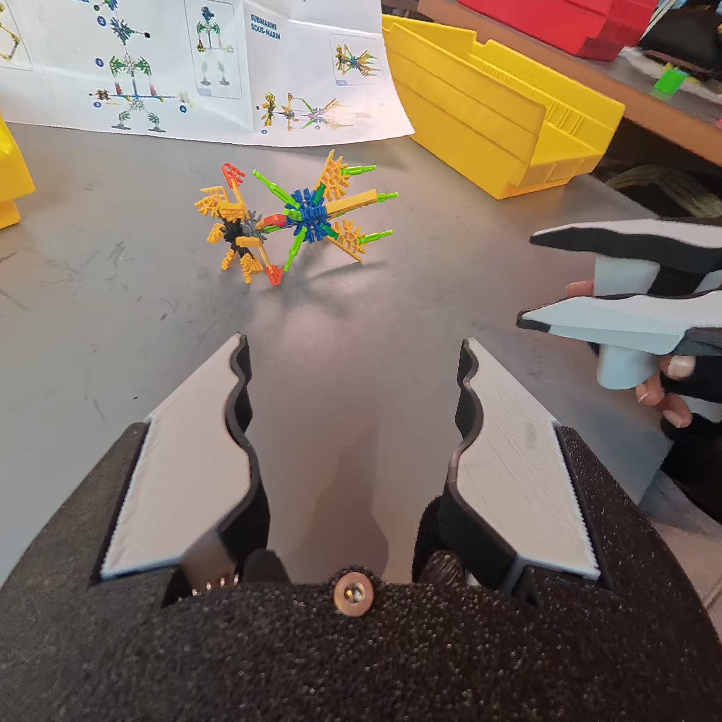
Do you think the point at <240, 121> or the grey workbench at <80, 317> is closer to the camera?
grey workbench at <80, 317>

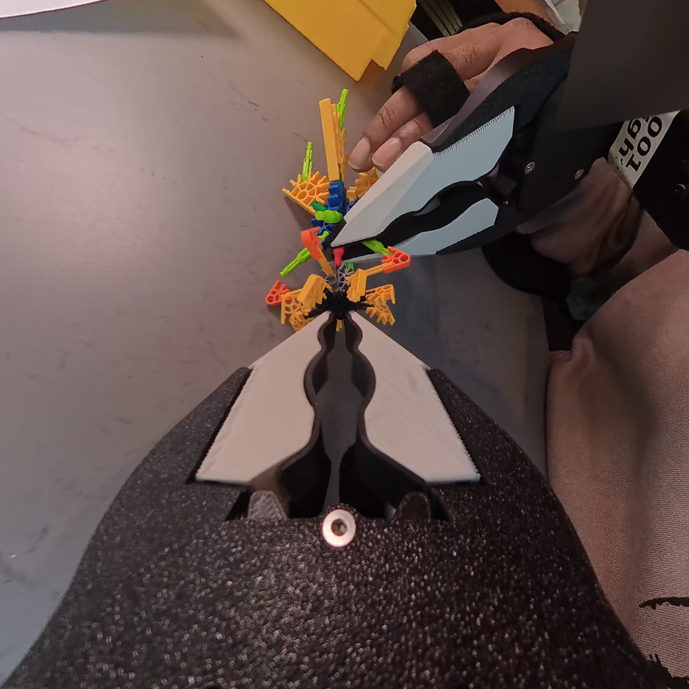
Do you think the yellow bin at <346, 33> or the grey table at <130, 223> is closer to the camera?
grey table

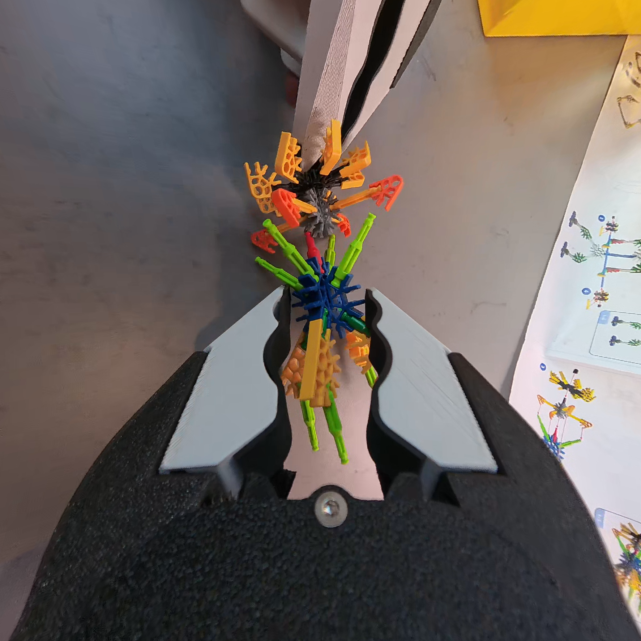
Do you think the yellow box at <568, 6> or the thin green rods at <353, 248> is closer to the camera?
thin green rods

